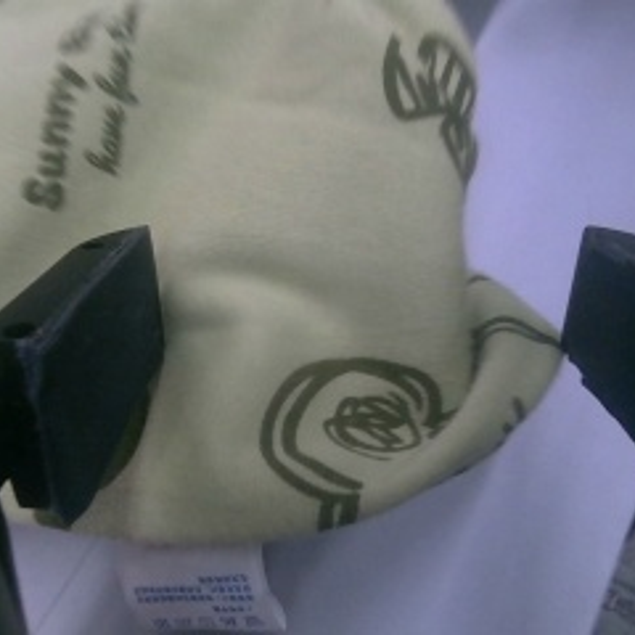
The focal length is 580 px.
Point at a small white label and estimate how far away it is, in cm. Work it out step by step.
Location: (194, 588)
Endpoints: (125, 587), (268, 587)
Apparent span = 268 - 125 = 143 px
True span: about 2.7 cm
Depth = focal length * true span / apparent span = 580 * 2.7 / 143 = 11.0 cm
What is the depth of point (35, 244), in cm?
12.5
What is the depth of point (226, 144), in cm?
13.3
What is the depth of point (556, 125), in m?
0.175
